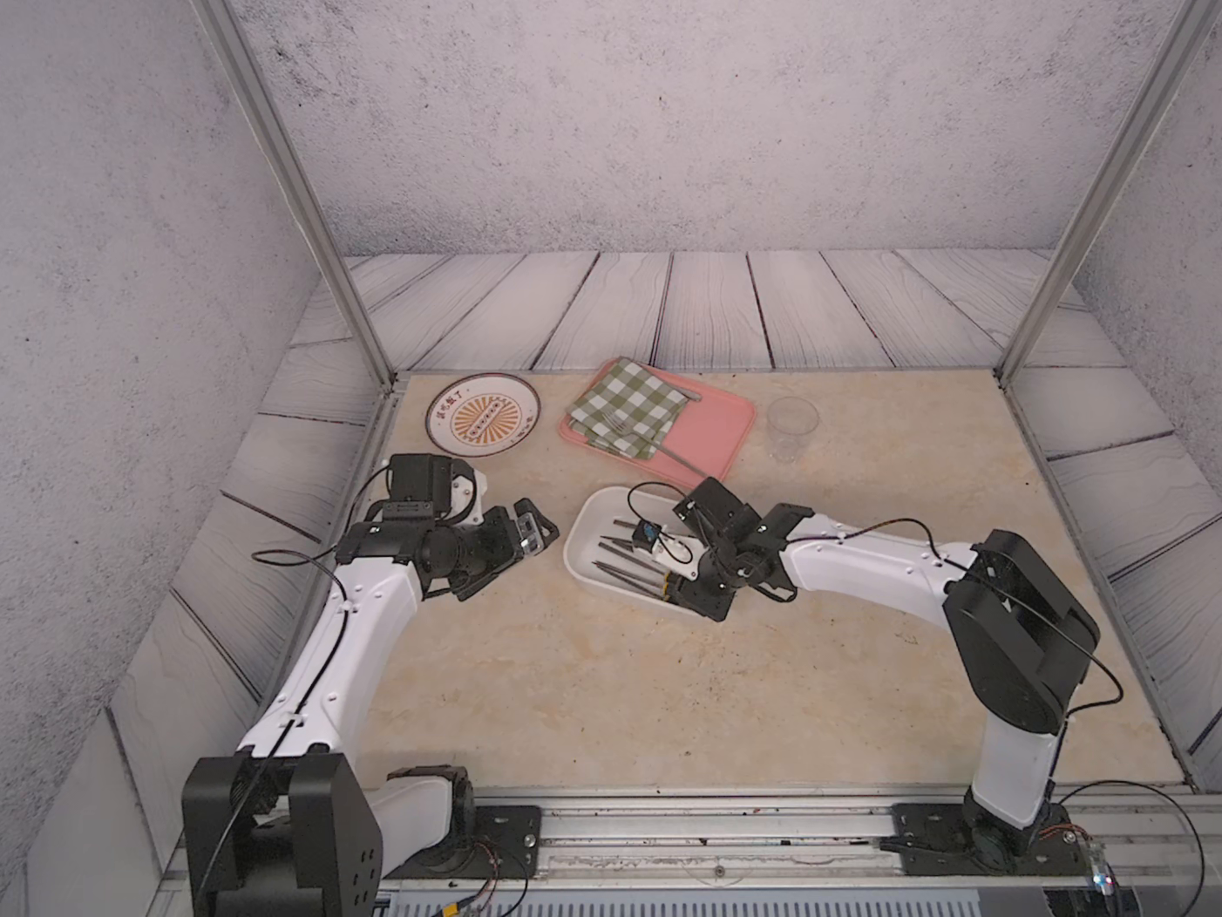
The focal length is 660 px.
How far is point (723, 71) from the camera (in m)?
0.87
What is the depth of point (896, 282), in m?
1.13
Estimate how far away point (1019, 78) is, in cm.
87.8
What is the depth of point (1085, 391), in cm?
105.9
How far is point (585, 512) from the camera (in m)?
0.97
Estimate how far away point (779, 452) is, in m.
1.10
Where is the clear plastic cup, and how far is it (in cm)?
(789, 419), 111.8 cm
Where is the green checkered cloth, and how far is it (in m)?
(628, 409), 1.157 m
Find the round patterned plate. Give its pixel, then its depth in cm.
(473, 414), 117.4 cm
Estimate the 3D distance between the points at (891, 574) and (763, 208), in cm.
66.0
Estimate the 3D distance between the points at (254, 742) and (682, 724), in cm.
53.8
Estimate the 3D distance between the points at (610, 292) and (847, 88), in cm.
47.6
